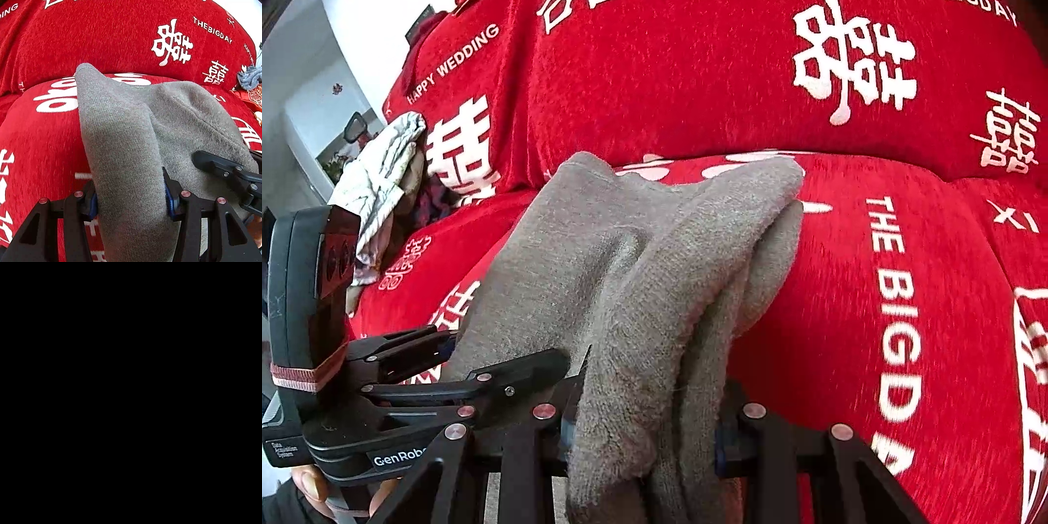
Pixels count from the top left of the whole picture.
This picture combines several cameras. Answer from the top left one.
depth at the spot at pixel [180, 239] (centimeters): 4.2
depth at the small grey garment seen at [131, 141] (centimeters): 10.5
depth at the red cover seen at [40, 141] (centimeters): 18.6
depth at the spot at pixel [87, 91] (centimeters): 12.6
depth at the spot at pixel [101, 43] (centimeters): 31.2
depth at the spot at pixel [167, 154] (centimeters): 12.5
